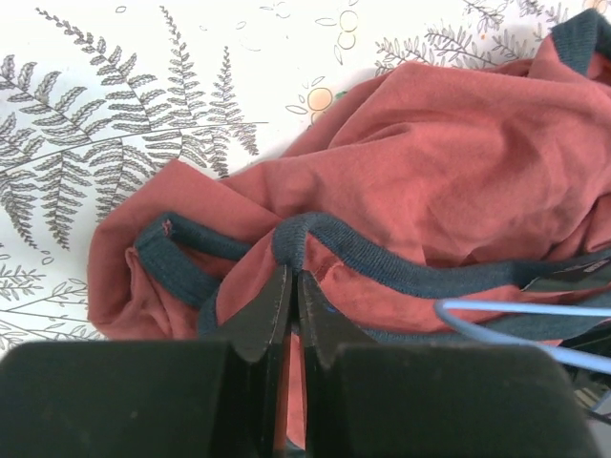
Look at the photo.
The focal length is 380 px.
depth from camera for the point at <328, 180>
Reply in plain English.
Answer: From the viewpoint of this photo, the point at <328, 180> is 5.9in away.
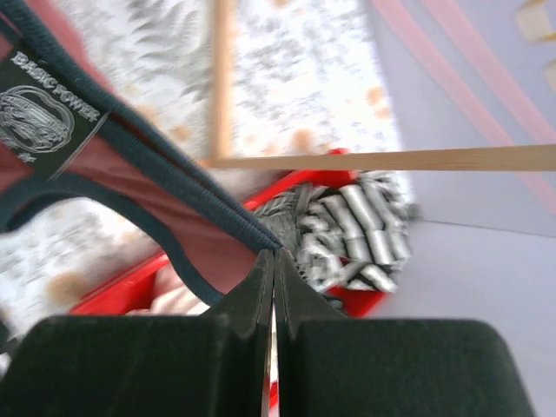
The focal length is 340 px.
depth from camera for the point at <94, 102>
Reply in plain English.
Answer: From the viewpoint of this photo, the point at <94, 102> is 6.0in away.
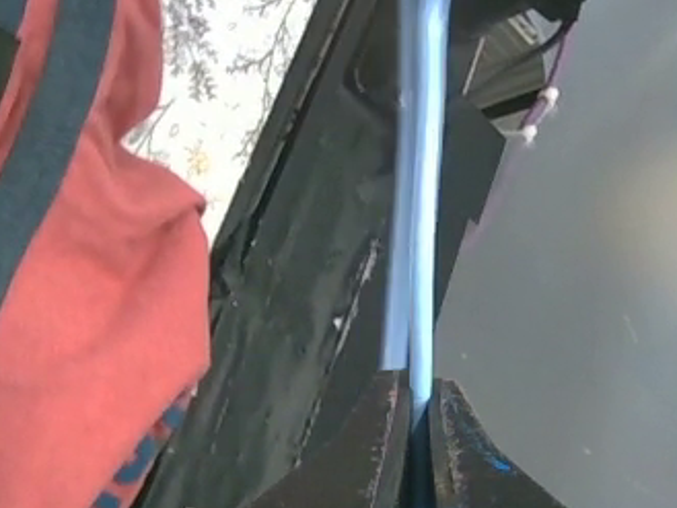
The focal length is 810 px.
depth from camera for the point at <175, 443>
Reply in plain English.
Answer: From the viewpoint of this photo, the point at <175, 443> is 13.4in away.
